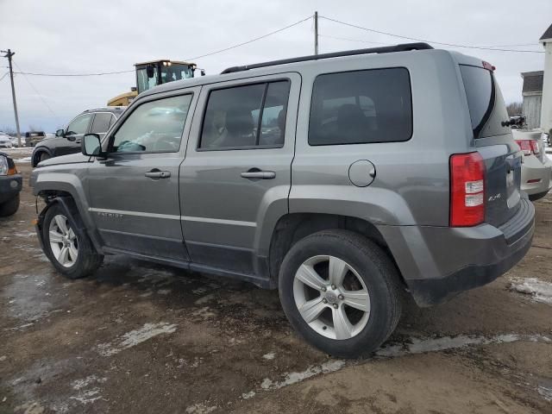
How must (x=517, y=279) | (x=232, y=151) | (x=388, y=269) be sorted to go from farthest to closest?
(x=517, y=279)
(x=232, y=151)
(x=388, y=269)

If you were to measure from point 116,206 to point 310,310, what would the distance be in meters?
2.13

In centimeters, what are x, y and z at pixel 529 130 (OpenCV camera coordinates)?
(339, -102, 574)

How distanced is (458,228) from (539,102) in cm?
2853

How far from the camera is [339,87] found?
2.78 metres

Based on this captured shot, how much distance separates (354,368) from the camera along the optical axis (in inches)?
105

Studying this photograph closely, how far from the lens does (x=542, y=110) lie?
21344 mm

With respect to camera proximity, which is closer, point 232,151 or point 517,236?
point 517,236

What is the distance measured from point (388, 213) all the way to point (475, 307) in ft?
5.32

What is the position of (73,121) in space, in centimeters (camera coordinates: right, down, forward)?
(-532, -226, 1126)

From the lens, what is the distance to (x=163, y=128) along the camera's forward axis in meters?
3.73

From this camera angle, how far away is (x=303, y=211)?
281 centimetres

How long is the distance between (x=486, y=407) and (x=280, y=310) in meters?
1.73

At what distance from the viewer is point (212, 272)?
11.2 ft

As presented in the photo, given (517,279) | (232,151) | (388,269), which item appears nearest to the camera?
(388,269)

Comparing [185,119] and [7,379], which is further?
[185,119]

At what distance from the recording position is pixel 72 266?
451 centimetres

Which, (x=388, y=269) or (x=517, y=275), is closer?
(x=388, y=269)

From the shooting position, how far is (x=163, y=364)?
282cm

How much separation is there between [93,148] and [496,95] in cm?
340

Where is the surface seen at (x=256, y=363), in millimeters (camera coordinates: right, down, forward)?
(-126, 1015, 2777)

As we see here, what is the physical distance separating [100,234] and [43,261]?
1.56m

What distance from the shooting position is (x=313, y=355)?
2.85 metres
